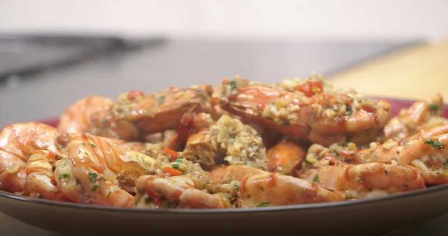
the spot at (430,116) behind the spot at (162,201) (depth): 5.8 inches
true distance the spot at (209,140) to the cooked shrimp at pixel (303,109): 2.4 inches
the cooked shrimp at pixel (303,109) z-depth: 22.8 inches
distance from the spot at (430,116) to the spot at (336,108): 3.5 inches
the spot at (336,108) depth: 22.6 inches
